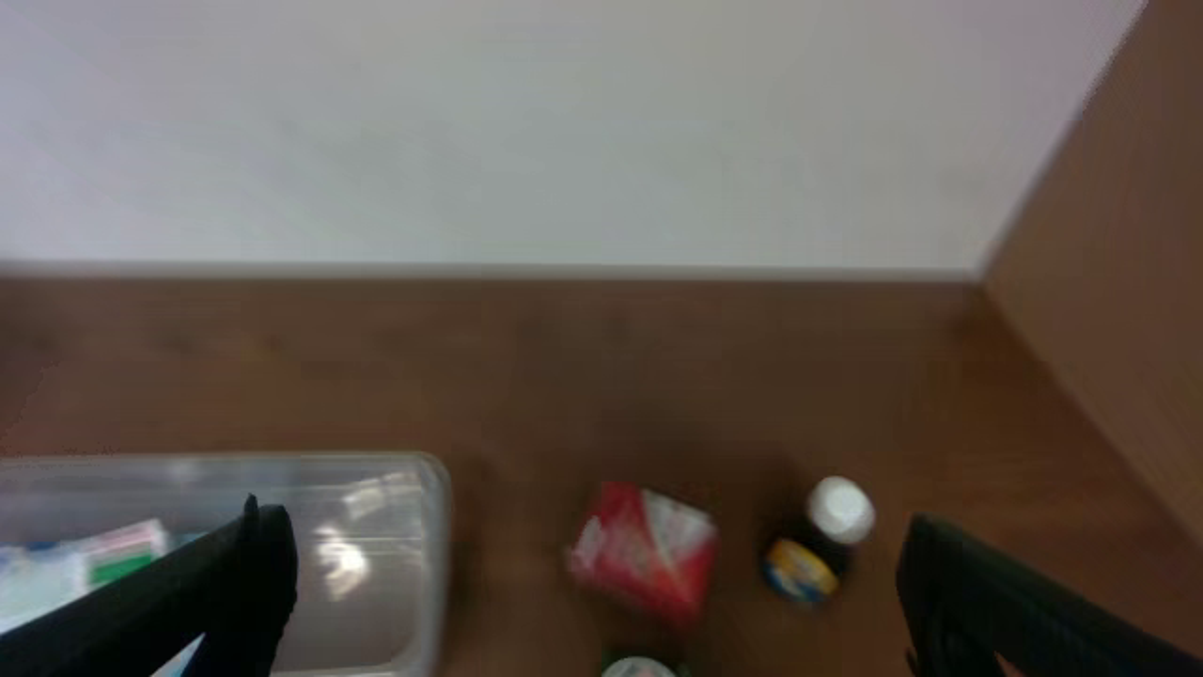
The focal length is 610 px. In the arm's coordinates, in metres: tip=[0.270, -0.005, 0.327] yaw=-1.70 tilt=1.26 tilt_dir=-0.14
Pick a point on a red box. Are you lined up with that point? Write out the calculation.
Red box: at (641, 555)
Spot straight below the gripper: below the picture
Gap right in the picture ~ 0.044 m
Gap up in the picture ~ 0.161 m
Picture right, in the arm's axes = (cos(yaw), sin(yaw)) = (cos(-1.70), sin(-1.70)) = (-0.129, -0.992)
Picture up, in the arm's axes = (-sin(yaw), cos(yaw)) = (0.992, -0.129)
Move = gap right * picture right + gap up * picture up = 0.044 * (-0.129, -0.992) + 0.161 * (0.992, -0.129) = (0.154, -0.064) m
New position = tip + move = (0.270, -0.005) + (0.154, -0.064) = (0.424, -0.069) m
Length of the move = sqrt(0.154**2 + (-0.064)**2) = 0.167 m
Lined up (within 0.02 m)? 0.167 >= 0.02, so no
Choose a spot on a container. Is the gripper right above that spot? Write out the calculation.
Container: at (365, 501)
Spot straight below the gripper: below the picture
Gap right in the picture ~ -0.146 m
Gap up in the picture ~ 0.180 m
Picture right, in the arm's axes = (cos(yaw), sin(yaw)) = (cos(-1.70), sin(-1.70)) = (-0.129, -0.992)
Picture up, in the arm's axes = (-sin(yaw), cos(yaw)) = (0.992, -0.129)
Move = gap right * picture right + gap up * picture up = -0.146 * (-0.129, -0.992) + 0.180 * (0.992, -0.129) = (0.197, 0.122) m
New position = tip + move = (0.270, -0.005) + (0.197, 0.122) = (0.467, 0.117) m
Length of the move = sqrt(0.197**2 + 0.122**2) = 0.232 m
Lined up (within 0.02 m)? 0.232 >= 0.02, so no
